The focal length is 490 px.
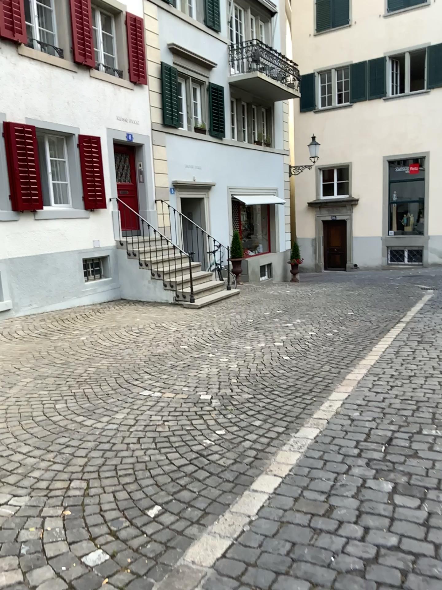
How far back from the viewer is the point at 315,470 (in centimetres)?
282

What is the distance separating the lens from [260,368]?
4957 millimetres

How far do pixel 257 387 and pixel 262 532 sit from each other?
85.7 inches

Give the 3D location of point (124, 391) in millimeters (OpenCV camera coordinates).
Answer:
(-855, 863, 4289)

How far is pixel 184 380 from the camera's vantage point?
4.63 metres

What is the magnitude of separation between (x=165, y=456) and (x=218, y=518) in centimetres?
78

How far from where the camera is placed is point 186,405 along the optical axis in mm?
3967

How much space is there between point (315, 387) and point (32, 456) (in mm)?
2406

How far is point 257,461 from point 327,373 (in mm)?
1937

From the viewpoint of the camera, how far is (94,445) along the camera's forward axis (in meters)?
3.22

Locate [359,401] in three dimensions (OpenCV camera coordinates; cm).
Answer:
(111, 87, 395)

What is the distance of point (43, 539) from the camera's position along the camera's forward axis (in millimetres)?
2199

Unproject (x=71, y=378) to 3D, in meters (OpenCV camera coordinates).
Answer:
(-1.43, 0.80, 4.64)

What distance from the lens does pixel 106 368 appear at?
496 centimetres

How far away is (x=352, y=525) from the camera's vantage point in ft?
7.42

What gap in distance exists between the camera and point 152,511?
2432 millimetres

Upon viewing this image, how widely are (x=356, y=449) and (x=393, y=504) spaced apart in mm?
650
